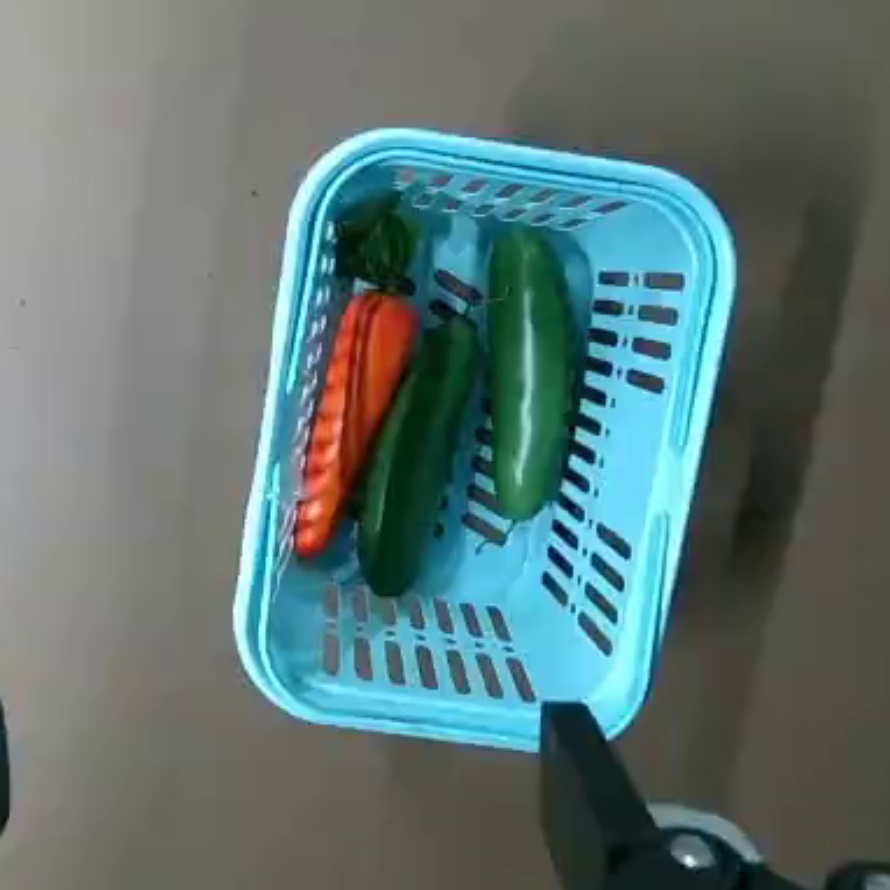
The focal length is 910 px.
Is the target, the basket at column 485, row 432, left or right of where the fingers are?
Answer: Right
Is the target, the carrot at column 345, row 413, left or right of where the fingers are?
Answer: Right
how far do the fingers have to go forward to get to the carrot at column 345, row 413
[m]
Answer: 0.37 meters
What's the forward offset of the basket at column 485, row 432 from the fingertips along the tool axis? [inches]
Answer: 16 inches
